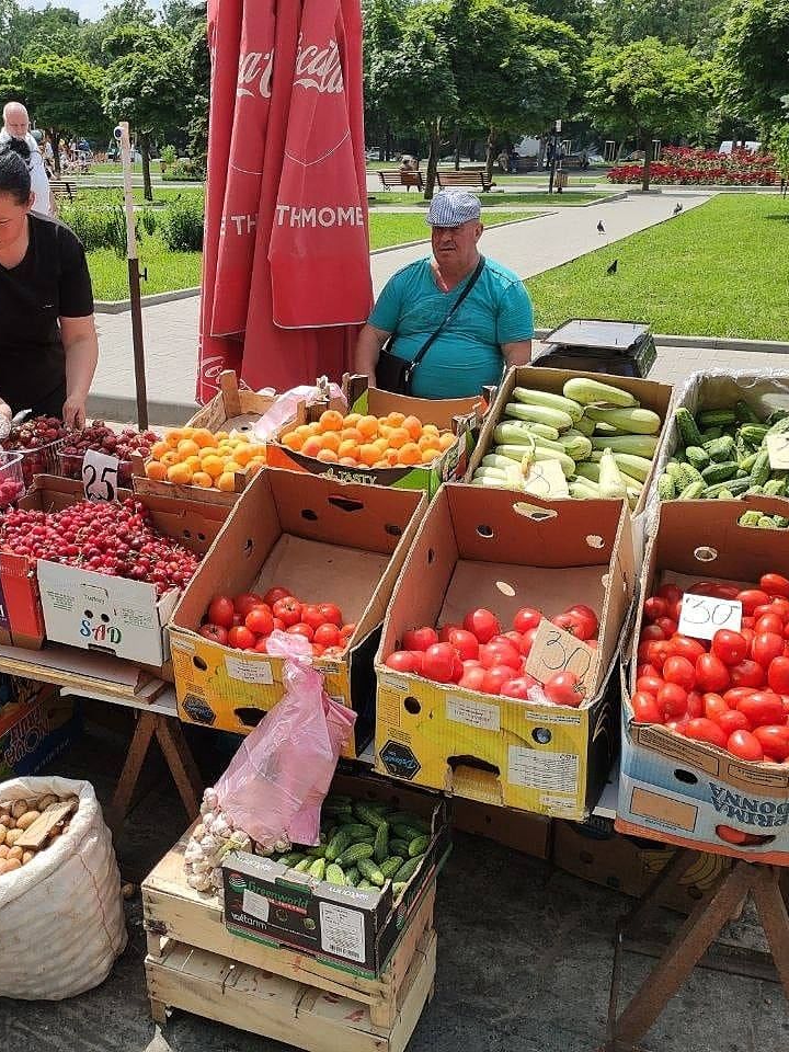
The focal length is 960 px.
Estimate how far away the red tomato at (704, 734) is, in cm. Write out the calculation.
Endpoints: (678, 723), (728, 737)
Actual span ≈ 12.1 cm
Span in pixels = √((728 − 678)² + (737 − 723)²) = 52 px
Distance = focal length × actual span ÷ span in pixels = 960 × 12.1 ÷ 52 = 223.4 cm
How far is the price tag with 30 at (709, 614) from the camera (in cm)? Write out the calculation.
Endpoints: (678, 617), (742, 617)
Actual span ≈ 17.5 cm
Span in pixels = 742 − 678 = 64 px
Distance = focal length × actual span ÷ span in pixels = 960 × 17.5 ÷ 64 = 262.5 cm
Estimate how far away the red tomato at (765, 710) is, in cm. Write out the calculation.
Endpoints: (737, 709), (785, 709)
Actual span ≈ 11.5 cm
Span in pixels = 785 − 737 = 48 px
Distance = focal length × actual span ÷ span in pixels = 960 × 11.5 ÷ 48 = 230.0 cm
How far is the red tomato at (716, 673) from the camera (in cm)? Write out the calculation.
Endpoints: (709, 653), (709, 693)
Actual span ≈ 10.1 cm
Span in pixels = 693 − 653 = 40 px
Distance = focal length × actual span ÷ span in pixels = 960 × 10.1 ÷ 40 = 242.4 cm
